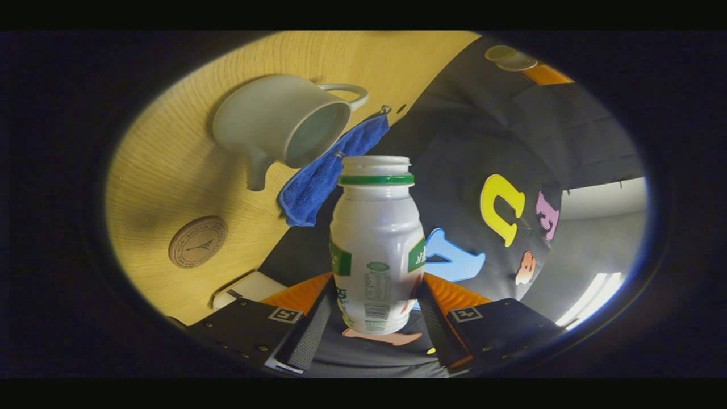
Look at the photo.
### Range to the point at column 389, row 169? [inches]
3.6

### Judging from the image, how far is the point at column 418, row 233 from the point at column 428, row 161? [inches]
21.3

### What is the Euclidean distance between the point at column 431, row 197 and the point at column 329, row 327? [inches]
24.5

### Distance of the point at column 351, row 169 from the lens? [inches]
3.6

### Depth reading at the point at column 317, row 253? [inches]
19.5

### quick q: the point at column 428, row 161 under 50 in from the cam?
Yep

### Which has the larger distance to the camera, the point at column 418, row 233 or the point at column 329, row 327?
point at column 329, row 327

